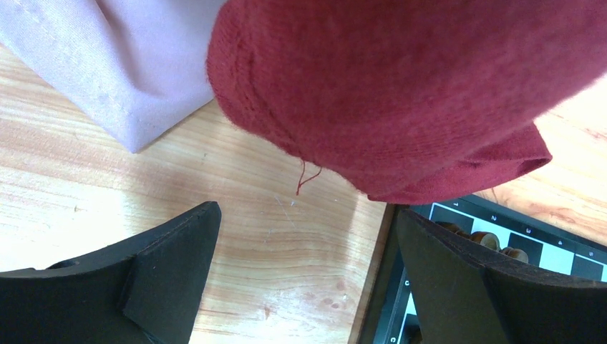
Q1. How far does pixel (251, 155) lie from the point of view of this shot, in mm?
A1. The depth is 163 millimeters.

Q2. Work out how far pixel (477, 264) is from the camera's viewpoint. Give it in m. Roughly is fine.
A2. The depth is 0.08 meters.

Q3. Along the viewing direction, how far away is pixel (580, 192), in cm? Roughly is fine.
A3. Its depth is about 24 centimeters.

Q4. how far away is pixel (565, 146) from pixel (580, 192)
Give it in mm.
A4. Around 39 millimeters.

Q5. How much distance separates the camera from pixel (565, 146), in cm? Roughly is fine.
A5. Close to 24 centimeters.

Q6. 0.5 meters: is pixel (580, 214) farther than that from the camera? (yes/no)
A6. No

